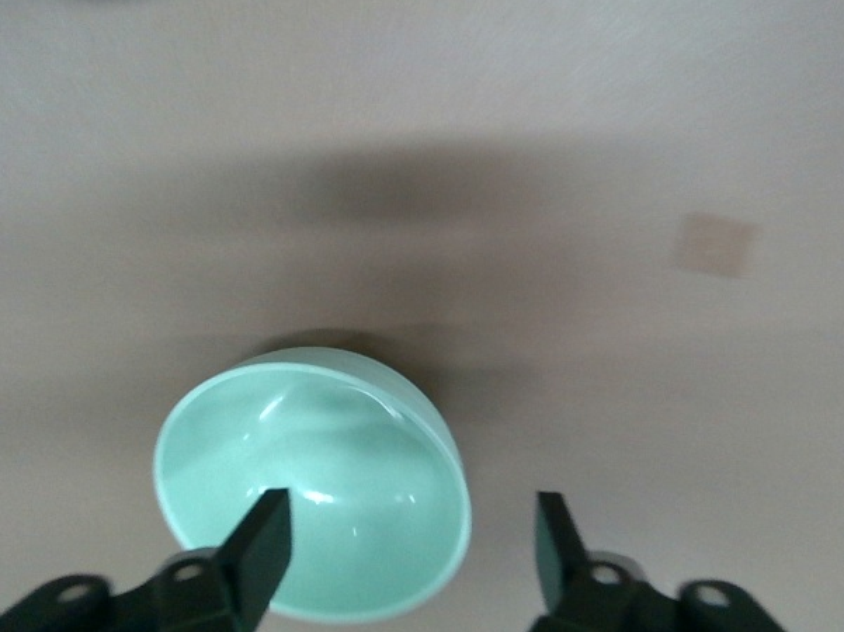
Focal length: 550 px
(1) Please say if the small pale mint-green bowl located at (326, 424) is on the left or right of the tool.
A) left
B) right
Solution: A) left
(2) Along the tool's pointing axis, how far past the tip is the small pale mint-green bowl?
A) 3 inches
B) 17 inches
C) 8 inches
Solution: A) 3 inches
